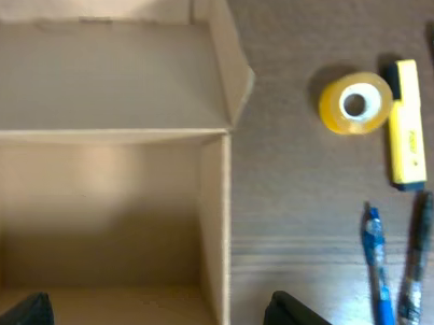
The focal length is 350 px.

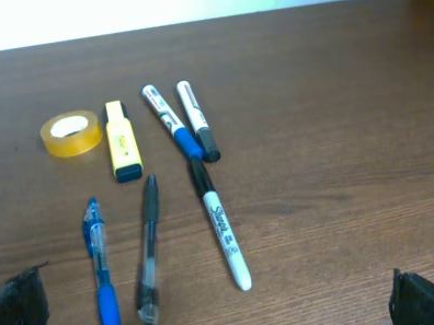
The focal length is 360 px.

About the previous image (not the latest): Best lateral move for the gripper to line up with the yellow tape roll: right.
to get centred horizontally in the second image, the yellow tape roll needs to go right.
